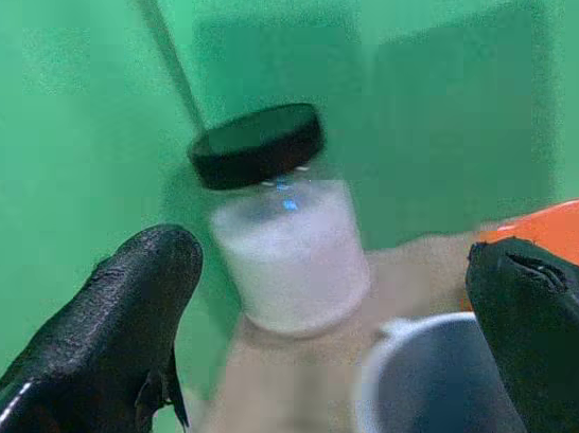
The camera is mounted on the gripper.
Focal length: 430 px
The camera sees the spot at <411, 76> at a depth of 13.9 inches.
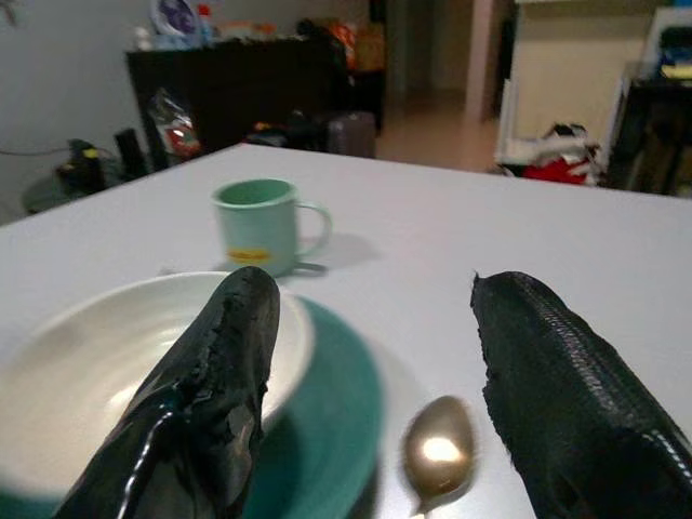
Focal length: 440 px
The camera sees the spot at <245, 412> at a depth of 2.8 inches.
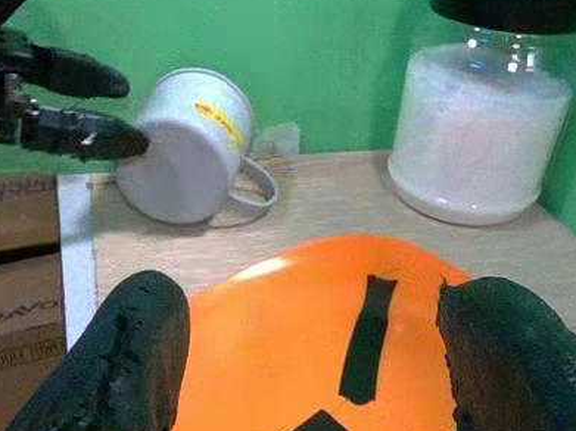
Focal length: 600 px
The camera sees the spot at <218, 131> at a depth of 14.6 inches.
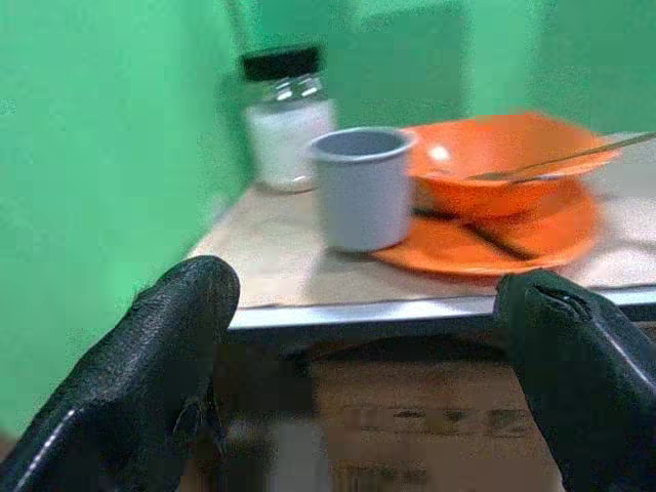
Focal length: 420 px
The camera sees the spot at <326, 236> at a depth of 14.3 inches.
